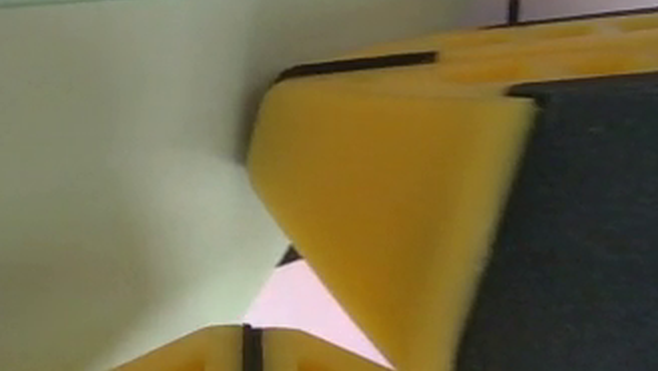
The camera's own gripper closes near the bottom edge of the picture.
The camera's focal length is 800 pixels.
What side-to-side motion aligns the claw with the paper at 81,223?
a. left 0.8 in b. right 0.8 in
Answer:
a
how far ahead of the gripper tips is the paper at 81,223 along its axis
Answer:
0.4 in
